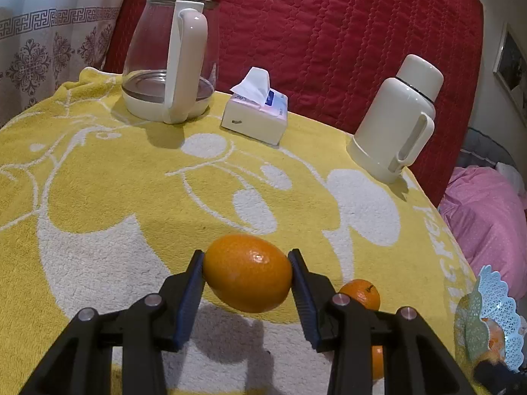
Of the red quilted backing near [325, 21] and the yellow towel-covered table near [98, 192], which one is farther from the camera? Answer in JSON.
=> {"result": "red quilted backing"}
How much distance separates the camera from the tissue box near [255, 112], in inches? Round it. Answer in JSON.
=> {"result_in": 13}
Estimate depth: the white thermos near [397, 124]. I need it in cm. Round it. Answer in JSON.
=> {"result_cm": 33}
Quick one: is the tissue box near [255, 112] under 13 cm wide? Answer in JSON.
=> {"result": true}
